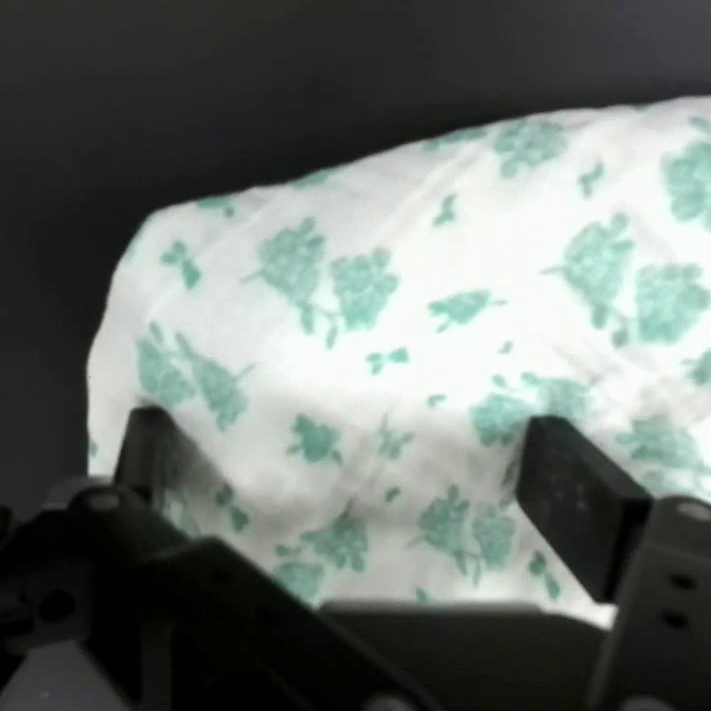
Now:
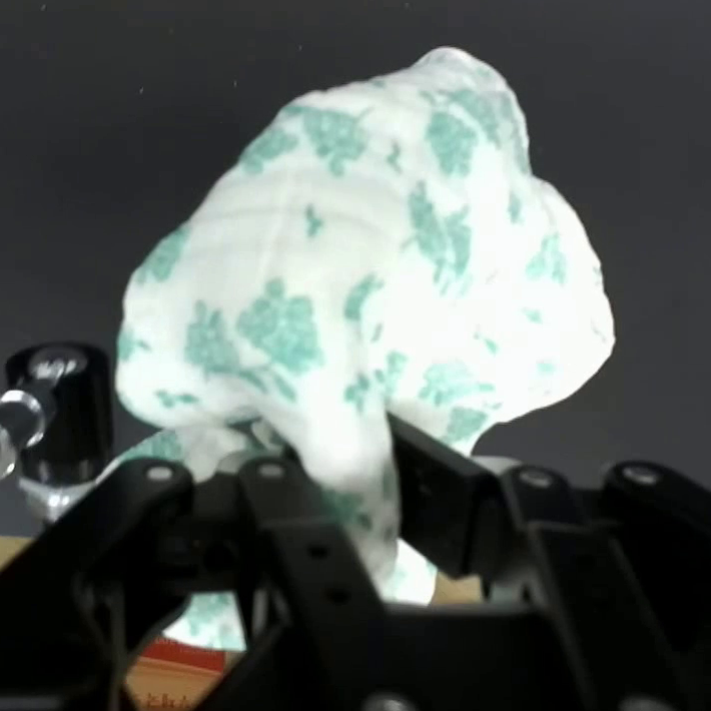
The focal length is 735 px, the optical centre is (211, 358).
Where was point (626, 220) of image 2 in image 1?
out of view
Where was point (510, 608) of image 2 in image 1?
on the gripper
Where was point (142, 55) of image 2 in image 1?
out of view
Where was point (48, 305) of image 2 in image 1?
out of view
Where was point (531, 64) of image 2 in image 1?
out of view
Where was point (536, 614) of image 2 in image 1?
on the gripper
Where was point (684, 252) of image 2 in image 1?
out of view
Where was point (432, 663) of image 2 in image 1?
on the gripper
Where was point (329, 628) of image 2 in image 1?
on the gripper
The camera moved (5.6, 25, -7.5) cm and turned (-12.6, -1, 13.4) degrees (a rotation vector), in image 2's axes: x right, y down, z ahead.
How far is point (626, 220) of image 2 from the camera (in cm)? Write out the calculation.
Match in image 1: out of view, so can't triangulate
Estimated depth ≈ 41.0 cm
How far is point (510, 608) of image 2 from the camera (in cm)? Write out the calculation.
Match in image 1: it moves with the camera, so can't triangulate
Estimated depth ≈ 9.2 cm
